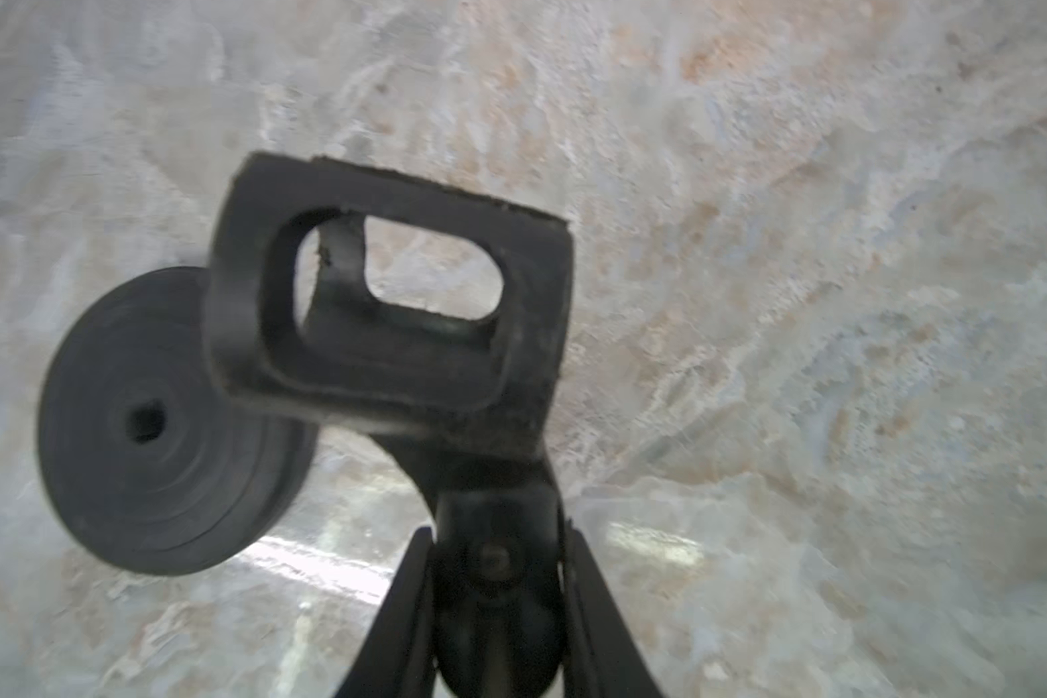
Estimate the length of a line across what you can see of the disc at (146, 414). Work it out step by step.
Real size ≈ 11.8 cm
Edge pixels: (79, 319), (241, 549)
Apparent size = √((241 - 79)² + (549 - 319)²) = 281 px
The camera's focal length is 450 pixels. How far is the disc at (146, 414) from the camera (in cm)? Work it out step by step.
Depth = focal length · real size / apparent size = 450 · 11.8 / 281 = 18.9 cm
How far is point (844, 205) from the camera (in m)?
0.185
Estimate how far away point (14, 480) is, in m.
0.196
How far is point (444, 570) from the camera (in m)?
0.076
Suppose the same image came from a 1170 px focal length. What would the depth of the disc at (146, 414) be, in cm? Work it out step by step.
Depth = focal length · real size / apparent size = 1170 · 11.8 / 281 = 49.1 cm
